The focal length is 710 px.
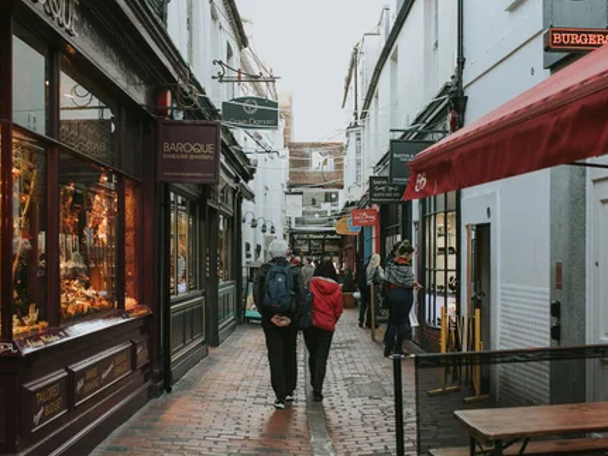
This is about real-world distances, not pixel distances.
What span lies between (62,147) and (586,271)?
4.85 metres

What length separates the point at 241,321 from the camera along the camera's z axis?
1863cm

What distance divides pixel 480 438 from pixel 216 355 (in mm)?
9500

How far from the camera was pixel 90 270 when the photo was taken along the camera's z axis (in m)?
7.23

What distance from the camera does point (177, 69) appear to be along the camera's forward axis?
9638 mm

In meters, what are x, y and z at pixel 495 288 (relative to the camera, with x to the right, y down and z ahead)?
(2.49, 0.79, 9.14)

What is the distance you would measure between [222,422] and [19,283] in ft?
9.58

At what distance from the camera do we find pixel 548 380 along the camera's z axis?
4780 mm

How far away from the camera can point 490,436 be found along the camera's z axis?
11.3 ft

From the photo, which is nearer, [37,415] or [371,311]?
[37,415]

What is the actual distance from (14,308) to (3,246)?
0.49m

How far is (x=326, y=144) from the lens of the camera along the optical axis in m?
53.5

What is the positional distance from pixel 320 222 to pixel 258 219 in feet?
76.6

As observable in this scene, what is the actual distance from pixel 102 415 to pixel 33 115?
289cm

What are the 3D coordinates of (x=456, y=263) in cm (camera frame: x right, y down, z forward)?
(248, 57, 1149)

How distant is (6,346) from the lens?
5.01 m

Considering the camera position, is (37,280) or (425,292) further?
(425,292)

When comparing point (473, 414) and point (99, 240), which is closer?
point (473, 414)

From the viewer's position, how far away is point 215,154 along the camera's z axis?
29.4 feet

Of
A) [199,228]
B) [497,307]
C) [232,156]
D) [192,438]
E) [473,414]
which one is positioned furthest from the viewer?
[232,156]

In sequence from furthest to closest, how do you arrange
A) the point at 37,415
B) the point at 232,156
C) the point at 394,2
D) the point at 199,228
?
the point at 394,2
the point at 232,156
the point at 199,228
the point at 37,415

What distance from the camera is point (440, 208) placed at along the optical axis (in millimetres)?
12824

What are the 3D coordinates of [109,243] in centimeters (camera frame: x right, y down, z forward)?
(-214, 17, 793)
